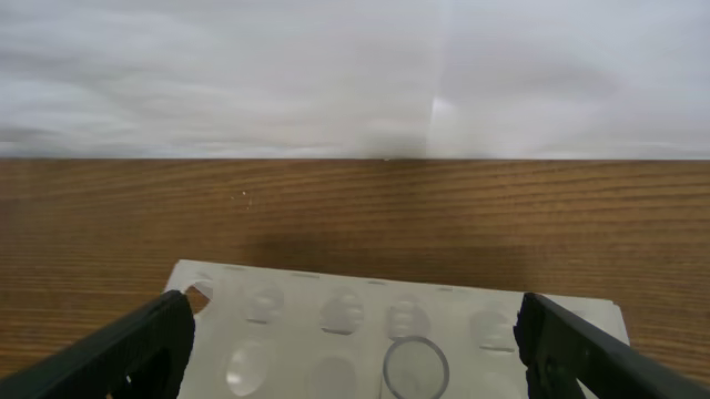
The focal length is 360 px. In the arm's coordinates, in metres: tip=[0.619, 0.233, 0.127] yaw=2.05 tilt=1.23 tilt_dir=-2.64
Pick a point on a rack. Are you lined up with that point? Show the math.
Rack: pixel (332, 321)
Going straight down, the gripper lands at: (369, 350)
Offset right in the picture ≈ -0.014 m
Offset up in the picture ≈ 0.010 m
Picture right, in the arm's axes = (cos(yaw), sin(yaw)) = (cos(2.05), sin(2.05)) = (-0.461, 0.887)
Picture up, in the arm's axes = (-sin(yaw), cos(yaw)) = (-0.887, -0.461)
Move = offset right × picture right + offset up × picture up = -0.014 × (-0.461, 0.887) + 0.010 × (-0.887, -0.461) = (-0.002, -0.017) m
Target = tip + move = (0.619, 0.233) + (-0.002, -0.017) = (0.617, 0.216) m
Distance to move = √((-0.002)² + (-0.017)²) = 0.017 m
Lined up (within 0.02 m)? 0.017 < 0.02, so yes
